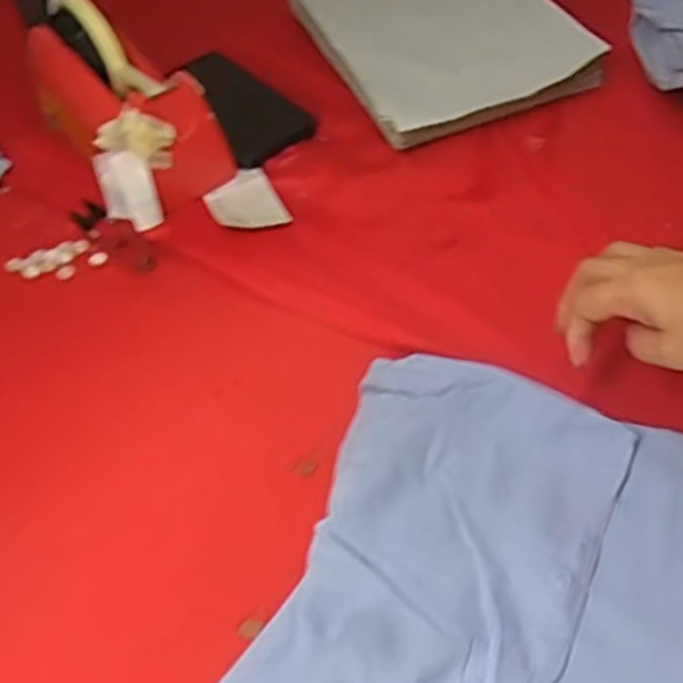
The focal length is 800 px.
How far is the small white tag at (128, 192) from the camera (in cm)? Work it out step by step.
Endpoints: (117, 151), (142, 233)
True size ≈ 6.7 cm
Size in pixels = sqrt((142 - 117)^2 + (233 - 151)^2) = 86 px
Depth = focal length * true size / size in pixels = 800 * 6.7 / 86 = 62.3 cm
